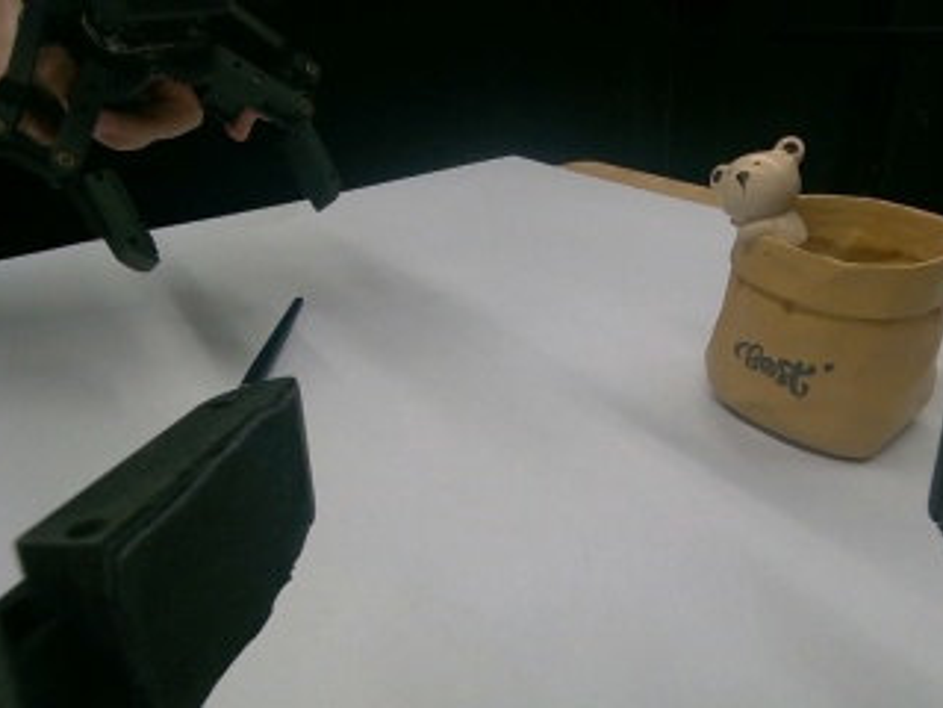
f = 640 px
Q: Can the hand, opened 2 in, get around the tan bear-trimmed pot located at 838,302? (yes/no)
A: No.
